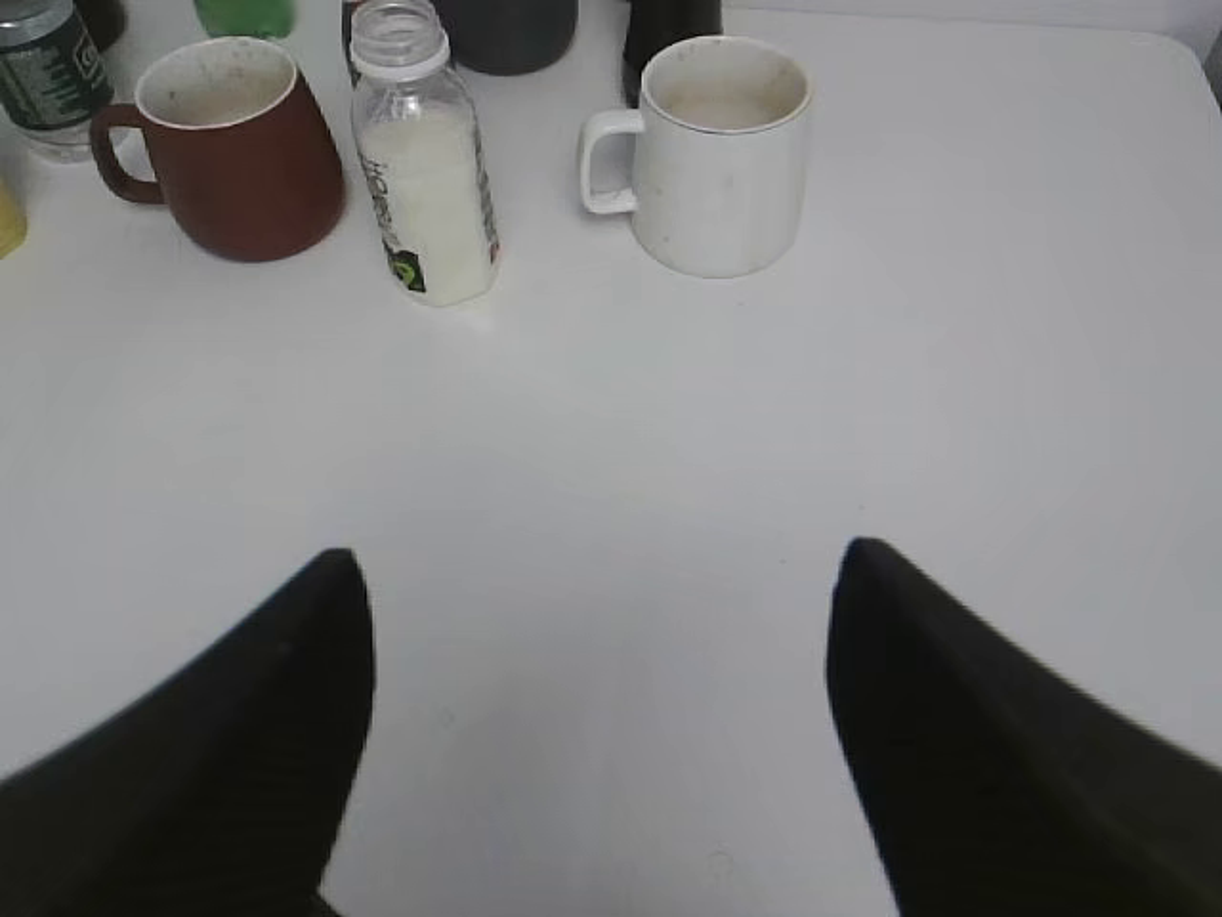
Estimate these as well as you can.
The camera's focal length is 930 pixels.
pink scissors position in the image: Can't see any pink scissors
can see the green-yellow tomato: No
pixel of the milk: <424, 161>
